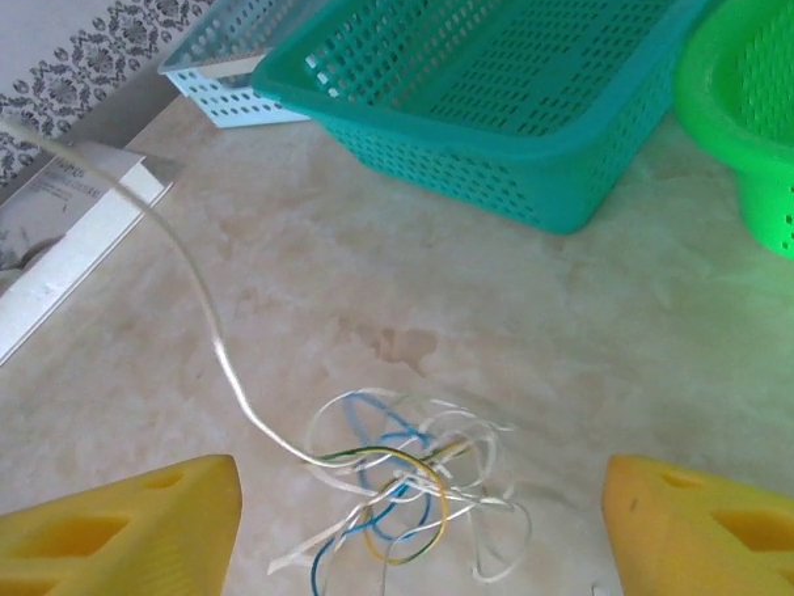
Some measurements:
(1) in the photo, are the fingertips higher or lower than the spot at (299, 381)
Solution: Lower
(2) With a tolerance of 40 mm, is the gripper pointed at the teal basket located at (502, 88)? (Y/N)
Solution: N
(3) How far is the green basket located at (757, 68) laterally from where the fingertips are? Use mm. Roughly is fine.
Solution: Right 162 mm
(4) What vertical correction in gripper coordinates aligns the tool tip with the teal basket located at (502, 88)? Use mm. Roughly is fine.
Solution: Up 37 mm
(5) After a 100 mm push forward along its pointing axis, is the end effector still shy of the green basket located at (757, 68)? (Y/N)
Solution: Y
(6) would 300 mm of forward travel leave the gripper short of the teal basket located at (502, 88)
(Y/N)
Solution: Y
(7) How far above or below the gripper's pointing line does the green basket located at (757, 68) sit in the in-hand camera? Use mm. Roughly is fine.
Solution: Up 60 mm
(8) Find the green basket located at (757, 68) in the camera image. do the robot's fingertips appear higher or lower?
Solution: Lower
